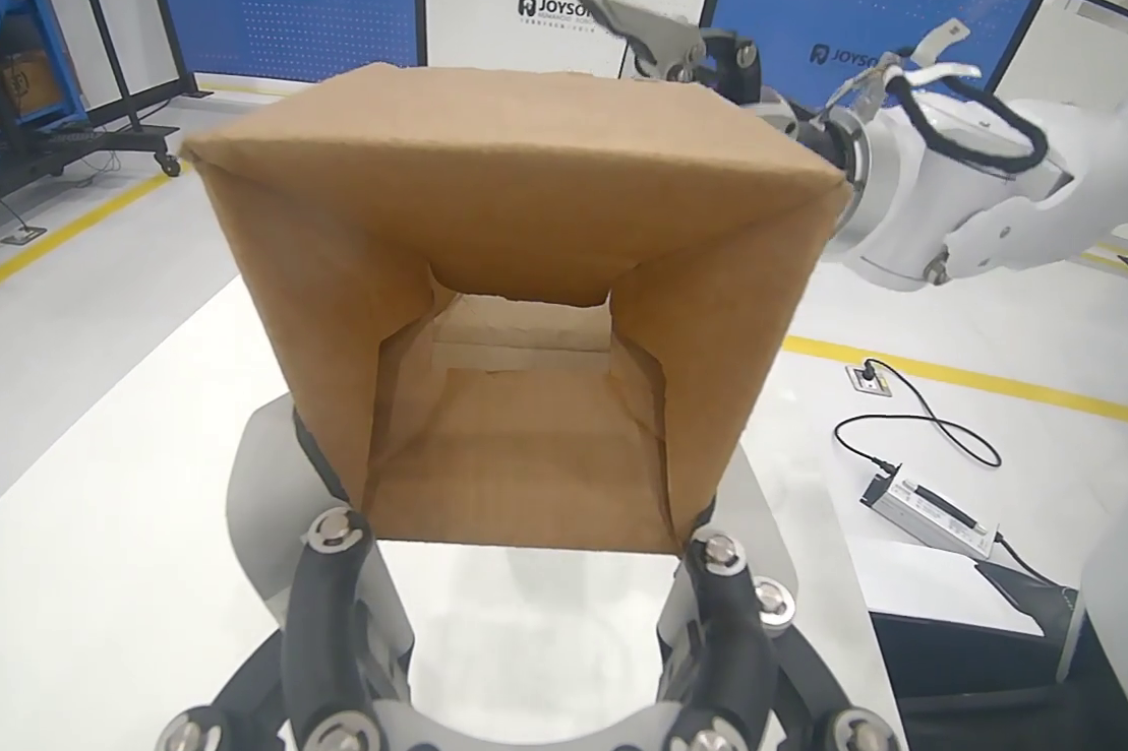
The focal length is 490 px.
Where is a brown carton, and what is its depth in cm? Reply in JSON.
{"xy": [662, 226], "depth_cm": 6.6}
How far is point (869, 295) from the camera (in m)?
1.92
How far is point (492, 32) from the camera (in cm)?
245.5
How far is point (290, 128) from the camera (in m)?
0.06
